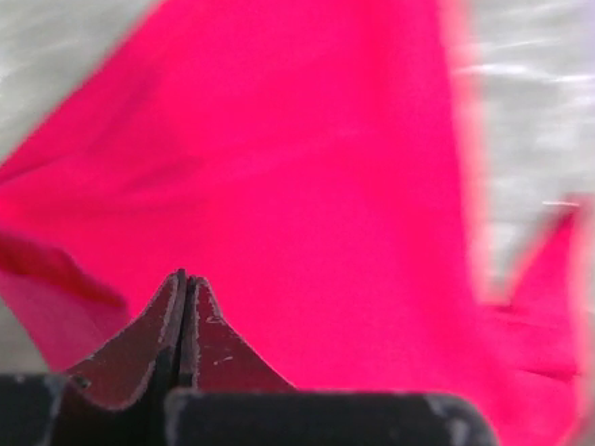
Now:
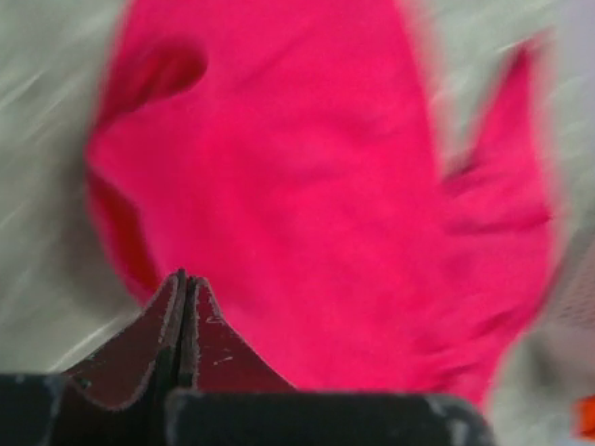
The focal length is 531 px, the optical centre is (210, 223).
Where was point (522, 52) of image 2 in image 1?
[567, 212]
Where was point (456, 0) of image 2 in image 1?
[507, 159]
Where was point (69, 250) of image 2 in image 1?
hidden
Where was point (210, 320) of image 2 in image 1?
on the gripper
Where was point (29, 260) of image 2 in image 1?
hidden
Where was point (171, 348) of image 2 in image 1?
on the gripper
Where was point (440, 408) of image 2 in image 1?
on the gripper
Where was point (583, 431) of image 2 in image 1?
out of view
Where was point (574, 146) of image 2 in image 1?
out of view
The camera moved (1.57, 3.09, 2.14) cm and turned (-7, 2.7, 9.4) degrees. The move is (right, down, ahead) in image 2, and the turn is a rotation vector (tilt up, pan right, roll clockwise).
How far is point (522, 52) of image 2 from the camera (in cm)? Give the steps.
In image 1: (567, 212)
Lens distortion: small
With the camera's turn undone = (567, 212) rotated by (7, -2.7, -9.4) degrees = (526, 92)
Shift in y = 92 - 52 = 40 px
Pixels from centre = 92 - 223 = -131 px
Depth = (focal length * move down - pixels from centre * move ahead) / shift = (531 * 3.09 - (-131) * 2.14) / 40 = (1640.79 - (-280.34)) / 40 = 1921.13 / 40 = 48.0 cm
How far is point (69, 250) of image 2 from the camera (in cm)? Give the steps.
In image 1: hidden, so can't triangulate
Estimated depth ≈ 26.0 cm
